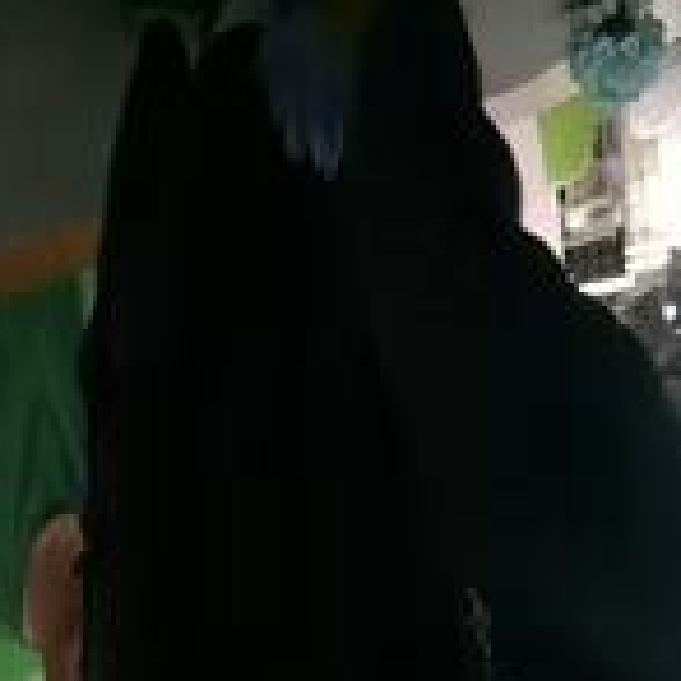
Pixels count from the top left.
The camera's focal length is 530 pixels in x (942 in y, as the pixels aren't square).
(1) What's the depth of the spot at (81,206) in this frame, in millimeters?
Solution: 222 millimeters
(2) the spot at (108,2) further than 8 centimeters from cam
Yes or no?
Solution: yes
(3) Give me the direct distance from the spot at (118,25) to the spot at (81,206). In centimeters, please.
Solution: 12.8 centimeters
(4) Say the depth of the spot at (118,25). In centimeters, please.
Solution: 11.3 centimeters
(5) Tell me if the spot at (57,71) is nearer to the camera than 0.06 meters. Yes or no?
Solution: no
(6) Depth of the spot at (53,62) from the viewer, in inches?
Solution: 4.5 inches
